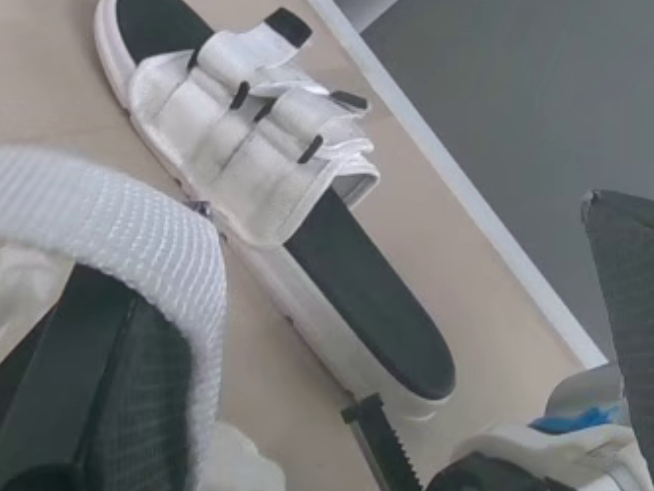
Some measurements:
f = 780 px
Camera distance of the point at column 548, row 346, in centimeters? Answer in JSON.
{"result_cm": 68.8}

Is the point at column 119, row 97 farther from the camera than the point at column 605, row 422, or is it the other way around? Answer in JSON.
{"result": "point at column 119, row 97"}

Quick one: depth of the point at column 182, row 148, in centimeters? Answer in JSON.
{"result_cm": 35.5}

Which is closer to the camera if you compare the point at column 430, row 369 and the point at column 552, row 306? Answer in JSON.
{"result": "point at column 430, row 369"}

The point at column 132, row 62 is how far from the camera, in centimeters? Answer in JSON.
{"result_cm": 35.7}

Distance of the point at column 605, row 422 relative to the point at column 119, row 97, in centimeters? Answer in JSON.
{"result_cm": 25.5}

